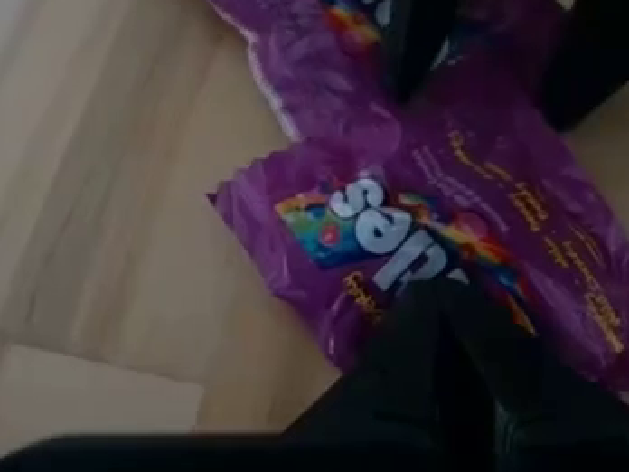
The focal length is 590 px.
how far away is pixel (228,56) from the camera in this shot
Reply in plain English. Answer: About 0.140 m.
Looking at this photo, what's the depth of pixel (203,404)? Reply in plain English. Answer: I'd say 0.116 m.
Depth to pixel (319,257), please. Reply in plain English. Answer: It's about 0.106 m away.
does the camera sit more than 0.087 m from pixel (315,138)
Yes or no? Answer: yes
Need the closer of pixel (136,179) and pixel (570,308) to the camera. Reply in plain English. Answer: Pixel (570,308) is the nearer one.
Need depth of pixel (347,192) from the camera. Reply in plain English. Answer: About 0.109 m.
